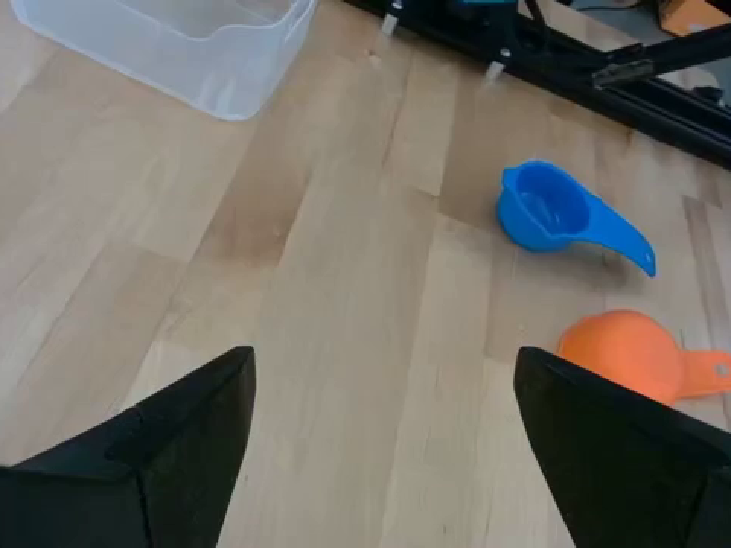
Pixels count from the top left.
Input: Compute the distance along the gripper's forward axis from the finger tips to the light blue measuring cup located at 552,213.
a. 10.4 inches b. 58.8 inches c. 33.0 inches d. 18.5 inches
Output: a.
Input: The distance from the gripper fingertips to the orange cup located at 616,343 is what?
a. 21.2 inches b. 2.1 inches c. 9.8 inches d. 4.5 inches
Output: c.
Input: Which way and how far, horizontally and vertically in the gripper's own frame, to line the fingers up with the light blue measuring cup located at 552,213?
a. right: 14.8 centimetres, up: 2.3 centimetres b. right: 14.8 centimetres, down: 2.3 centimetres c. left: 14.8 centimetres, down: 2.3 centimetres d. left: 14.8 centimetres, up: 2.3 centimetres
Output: b.
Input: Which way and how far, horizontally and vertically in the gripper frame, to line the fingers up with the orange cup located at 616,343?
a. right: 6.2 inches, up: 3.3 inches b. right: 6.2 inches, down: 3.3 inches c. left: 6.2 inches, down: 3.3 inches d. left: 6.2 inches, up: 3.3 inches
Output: b.
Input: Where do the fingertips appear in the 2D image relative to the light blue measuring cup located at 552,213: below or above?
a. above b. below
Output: b.
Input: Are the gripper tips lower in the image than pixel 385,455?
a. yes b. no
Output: b.
